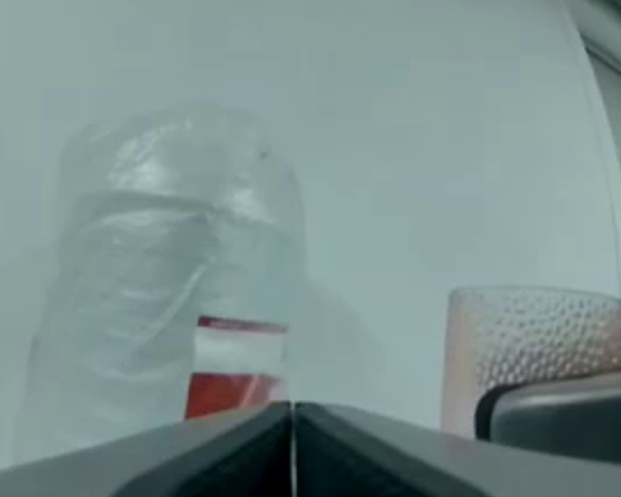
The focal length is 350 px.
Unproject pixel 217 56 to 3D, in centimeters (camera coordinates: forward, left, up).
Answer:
(53.9, 16.1, 33.3)

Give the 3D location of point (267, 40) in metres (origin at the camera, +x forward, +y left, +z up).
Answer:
(0.566, 0.076, 0.379)

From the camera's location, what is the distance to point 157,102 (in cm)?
50.1

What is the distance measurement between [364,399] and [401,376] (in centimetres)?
6.8

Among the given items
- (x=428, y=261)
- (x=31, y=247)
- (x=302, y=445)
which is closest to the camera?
(x=302, y=445)

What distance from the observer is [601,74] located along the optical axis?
1027mm

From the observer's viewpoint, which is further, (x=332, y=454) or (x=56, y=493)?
(x=332, y=454)

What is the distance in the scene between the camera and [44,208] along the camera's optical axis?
43.2 centimetres

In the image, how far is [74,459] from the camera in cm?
6.4

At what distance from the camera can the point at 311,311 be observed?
19.25 inches

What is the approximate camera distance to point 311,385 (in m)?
0.469

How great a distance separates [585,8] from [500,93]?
87.7cm

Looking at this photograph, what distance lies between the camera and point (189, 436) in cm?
8.4

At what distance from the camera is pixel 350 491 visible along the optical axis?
8.0 cm

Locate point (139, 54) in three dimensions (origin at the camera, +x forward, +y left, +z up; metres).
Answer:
(0.510, 0.295, 0.335)

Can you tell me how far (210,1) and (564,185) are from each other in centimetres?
84.9

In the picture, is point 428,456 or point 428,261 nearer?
point 428,456

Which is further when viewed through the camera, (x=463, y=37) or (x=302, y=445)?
(x=463, y=37)

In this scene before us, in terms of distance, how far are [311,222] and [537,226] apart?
18.55 inches

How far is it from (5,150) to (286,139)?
45.8cm

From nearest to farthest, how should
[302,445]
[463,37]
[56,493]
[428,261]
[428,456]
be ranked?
[56,493], [428,456], [302,445], [428,261], [463,37]

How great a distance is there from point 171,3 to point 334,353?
26.98 inches

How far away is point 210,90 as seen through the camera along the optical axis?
0.523 meters
